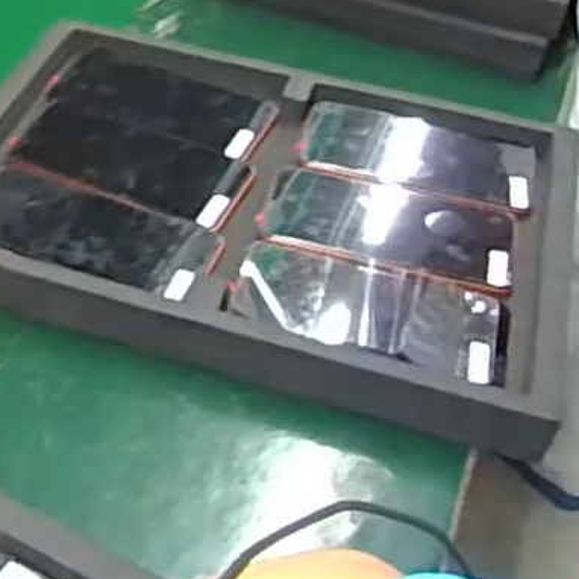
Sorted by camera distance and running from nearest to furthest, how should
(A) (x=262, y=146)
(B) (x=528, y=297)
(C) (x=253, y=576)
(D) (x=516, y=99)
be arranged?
1. (C) (x=253, y=576)
2. (B) (x=528, y=297)
3. (A) (x=262, y=146)
4. (D) (x=516, y=99)

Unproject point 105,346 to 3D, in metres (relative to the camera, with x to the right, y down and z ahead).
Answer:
(-0.115, 0.035, 0.629)

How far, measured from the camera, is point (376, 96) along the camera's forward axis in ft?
2.639

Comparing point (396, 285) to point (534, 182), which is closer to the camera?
point (396, 285)

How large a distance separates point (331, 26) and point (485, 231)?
1.112 ft

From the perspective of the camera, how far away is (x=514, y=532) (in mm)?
1384

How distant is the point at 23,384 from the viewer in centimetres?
60.5

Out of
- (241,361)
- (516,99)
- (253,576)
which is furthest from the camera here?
(516,99)

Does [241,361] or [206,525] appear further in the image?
[241,361]

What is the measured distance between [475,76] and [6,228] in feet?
1.543

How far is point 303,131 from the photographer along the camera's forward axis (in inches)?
30.29

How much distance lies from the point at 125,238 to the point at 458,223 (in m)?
0.227

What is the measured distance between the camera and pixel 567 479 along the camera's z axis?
145.2 cm

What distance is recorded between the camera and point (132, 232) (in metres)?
0.673

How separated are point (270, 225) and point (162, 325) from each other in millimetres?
133

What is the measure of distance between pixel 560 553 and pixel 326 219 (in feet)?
2.863

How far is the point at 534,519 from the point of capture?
142.3 centimetres

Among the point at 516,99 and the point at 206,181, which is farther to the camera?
the point at 516,99

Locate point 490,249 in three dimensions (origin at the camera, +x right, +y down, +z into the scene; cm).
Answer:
(13.4, -2.8, 70.2)

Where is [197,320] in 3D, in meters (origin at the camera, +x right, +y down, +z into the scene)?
(-0.055, 0.018, 0.604)

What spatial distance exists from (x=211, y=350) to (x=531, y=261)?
0.774 ft

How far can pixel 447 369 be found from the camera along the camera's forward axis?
2.060ft

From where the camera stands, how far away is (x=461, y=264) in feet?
2.241
